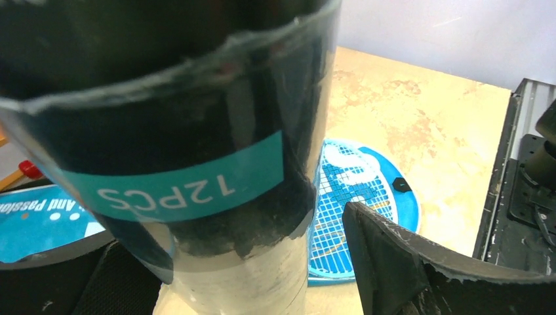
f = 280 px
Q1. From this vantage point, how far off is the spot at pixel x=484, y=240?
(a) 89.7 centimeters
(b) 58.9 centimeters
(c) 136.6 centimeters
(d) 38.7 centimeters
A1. (d) 38.7 centimeters

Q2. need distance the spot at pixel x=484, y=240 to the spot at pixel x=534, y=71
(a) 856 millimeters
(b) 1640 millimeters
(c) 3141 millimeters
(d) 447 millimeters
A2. (d) 447 millimeters

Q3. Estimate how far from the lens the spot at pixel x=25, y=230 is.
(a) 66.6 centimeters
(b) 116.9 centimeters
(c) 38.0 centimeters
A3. (c) 38.0 centimeters

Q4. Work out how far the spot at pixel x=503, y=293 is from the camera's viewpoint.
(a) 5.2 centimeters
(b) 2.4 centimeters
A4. (a) 5.2 centimeters

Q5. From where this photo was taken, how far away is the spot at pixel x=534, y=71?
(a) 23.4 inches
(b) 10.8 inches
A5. (a) 23.4 inches

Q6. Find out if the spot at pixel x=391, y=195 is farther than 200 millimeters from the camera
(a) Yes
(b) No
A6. (a) Yes

